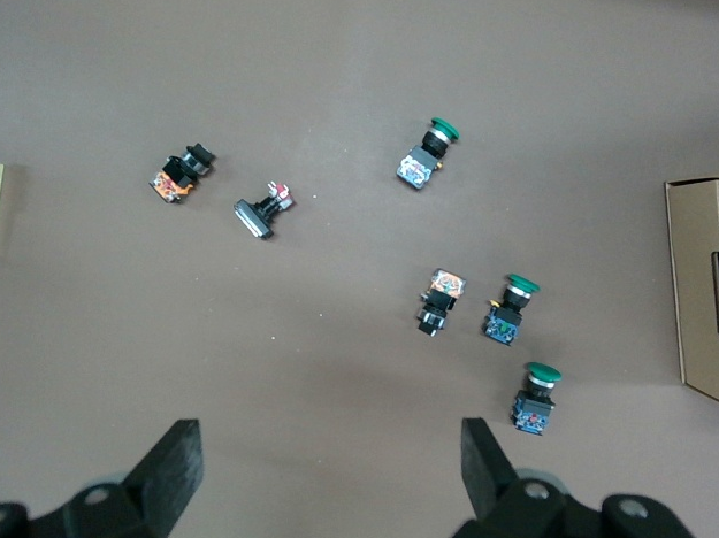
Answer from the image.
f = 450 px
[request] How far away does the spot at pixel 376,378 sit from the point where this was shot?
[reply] Close to 55 cm.
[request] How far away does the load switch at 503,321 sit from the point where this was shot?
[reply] Close to 51 cm.
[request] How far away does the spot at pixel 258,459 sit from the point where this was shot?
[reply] Close to 57 cm.
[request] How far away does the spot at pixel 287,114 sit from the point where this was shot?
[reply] Close to 53 cm.
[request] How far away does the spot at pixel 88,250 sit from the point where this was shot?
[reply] Close to 57 cm.
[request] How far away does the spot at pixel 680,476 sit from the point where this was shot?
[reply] Close to 53 cm.
